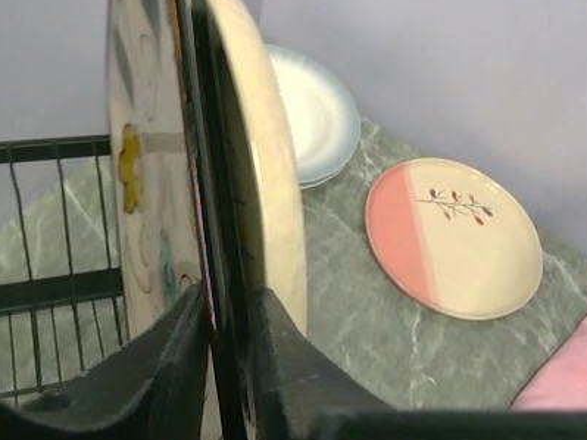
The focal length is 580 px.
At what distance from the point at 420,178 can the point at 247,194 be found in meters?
0.568

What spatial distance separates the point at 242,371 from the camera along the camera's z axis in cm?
12.7

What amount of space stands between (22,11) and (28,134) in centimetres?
12.6

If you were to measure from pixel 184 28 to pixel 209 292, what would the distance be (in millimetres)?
68

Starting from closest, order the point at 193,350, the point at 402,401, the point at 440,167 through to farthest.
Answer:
1. the point at 193,350
2. the point at 402,401
3. the point at 440,167

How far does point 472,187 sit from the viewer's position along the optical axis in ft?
2.334

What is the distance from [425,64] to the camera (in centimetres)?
69.3

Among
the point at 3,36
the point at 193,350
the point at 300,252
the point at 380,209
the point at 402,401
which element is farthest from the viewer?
the point at 380,209

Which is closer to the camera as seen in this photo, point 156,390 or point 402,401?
point 156,390

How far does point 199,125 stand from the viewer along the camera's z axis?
0.473 ft

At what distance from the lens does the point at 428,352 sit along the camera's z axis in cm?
58.3

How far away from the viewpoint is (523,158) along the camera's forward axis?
2.305ft

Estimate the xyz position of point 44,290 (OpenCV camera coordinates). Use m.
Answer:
(-0.207, 0.059, 0.465)

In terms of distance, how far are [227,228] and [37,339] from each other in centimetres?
42.2

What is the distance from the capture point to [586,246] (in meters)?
0.731

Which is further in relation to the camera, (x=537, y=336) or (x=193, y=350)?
(x=537, y=336)

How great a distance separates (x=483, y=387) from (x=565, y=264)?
0.207 meters

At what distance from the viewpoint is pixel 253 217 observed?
15.5 cm

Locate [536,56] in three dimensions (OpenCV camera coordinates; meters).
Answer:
(0.251, -0.170, 0.617)

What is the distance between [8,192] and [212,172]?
0.477m

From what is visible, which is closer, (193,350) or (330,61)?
(193,350)

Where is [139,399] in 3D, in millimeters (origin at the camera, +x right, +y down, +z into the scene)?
(-20, 24, 74)

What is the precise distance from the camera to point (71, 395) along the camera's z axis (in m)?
0.077
